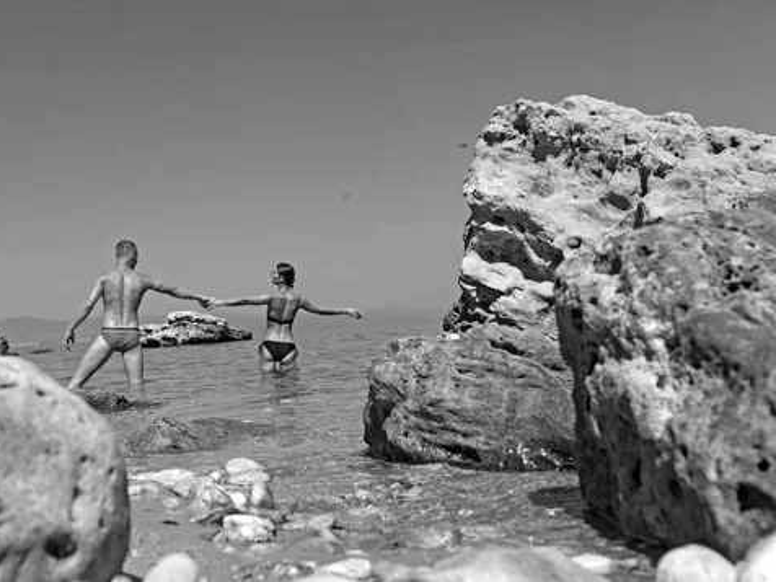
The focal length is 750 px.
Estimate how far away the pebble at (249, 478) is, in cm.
561.7
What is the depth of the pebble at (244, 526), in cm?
406.2
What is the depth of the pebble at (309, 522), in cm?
430.1
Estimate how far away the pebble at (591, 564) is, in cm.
331.5
